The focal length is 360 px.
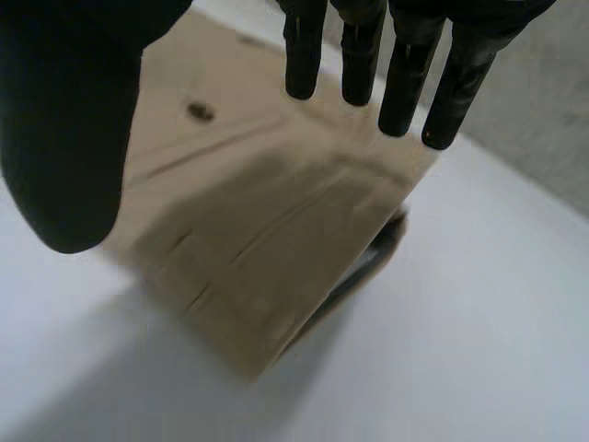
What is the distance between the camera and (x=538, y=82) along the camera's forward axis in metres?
0.57

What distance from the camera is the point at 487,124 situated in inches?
23.48

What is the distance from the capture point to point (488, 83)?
60.8cm

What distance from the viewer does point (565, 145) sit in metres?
0.57

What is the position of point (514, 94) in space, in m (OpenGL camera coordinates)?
(0.368, 0.204, -0.592)

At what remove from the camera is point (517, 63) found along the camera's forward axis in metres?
0.57

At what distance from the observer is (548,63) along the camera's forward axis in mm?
552

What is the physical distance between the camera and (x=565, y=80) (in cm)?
54.6

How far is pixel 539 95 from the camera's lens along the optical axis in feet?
1.88

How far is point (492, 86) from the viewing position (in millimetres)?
606
